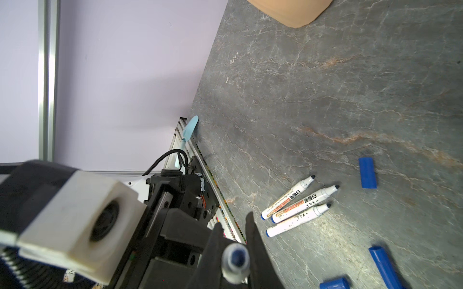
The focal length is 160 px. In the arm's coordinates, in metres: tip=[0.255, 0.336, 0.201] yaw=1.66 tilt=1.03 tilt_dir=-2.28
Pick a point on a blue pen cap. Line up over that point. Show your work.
Blue pen cap: pixel (378, 253)
Spot straight below the gripper: (340, 197)
Gap right in the picture ~ 0.034 m
Gap up in the picture ~ -0.050 m
Picture right, in the arm's axes = (cos(yaw), sin(yaw)) = (cos(1.66), sin(1.66)) = (-0.089, 0.996)
Picture up, in the arm's axes = (-sin(yaw), cos(yaw)) = (-0.996, -0.089)
Move = gap right * picture right + gap up * picture up = 0.034 * (-0.089, 0.996) + (-0.050) * (-0.996, -0.089) = (0.047, 0.038) m
Target = tip + move = (0.255, 0.336) + (0.047, 0.038) = (0.302, 0.374) m
Distance to move = sqrt(0.047**2 + 0.038**2) = 0.060 m
Lined up before moving (within 0.02 m)? 0.060 >= 0.02, so no
